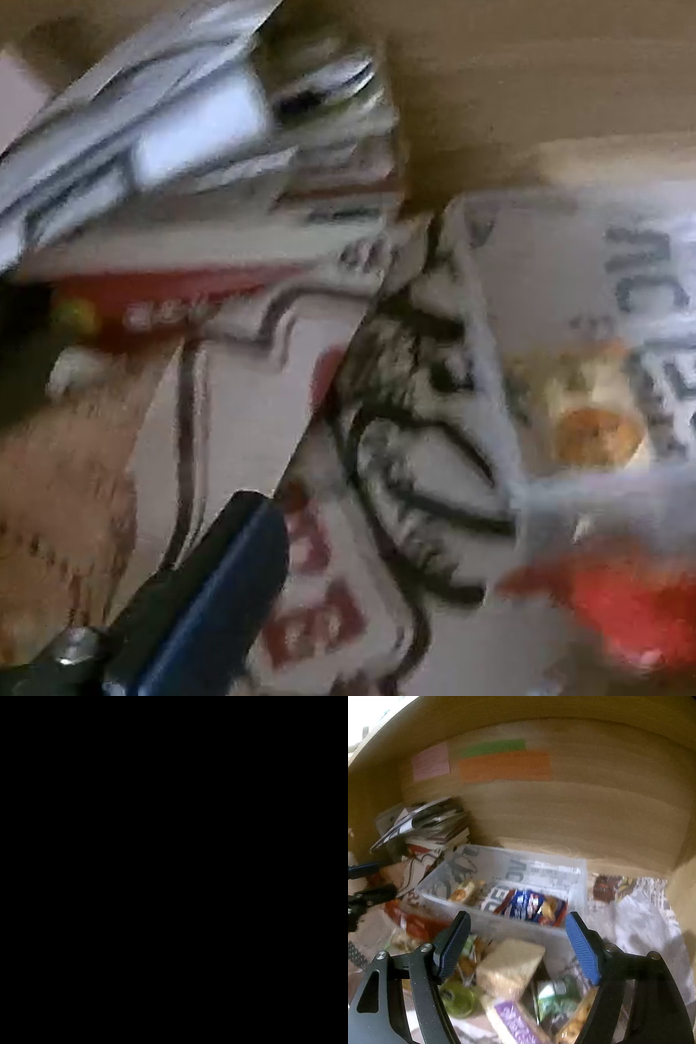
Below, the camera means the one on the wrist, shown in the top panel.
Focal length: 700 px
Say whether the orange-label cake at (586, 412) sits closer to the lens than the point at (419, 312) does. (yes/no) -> yes
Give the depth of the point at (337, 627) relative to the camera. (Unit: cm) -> 23.3
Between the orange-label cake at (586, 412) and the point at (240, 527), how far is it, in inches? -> 7.3
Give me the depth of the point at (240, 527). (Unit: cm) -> 10.2
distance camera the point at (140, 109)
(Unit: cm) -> 19.5
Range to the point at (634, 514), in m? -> 0.190
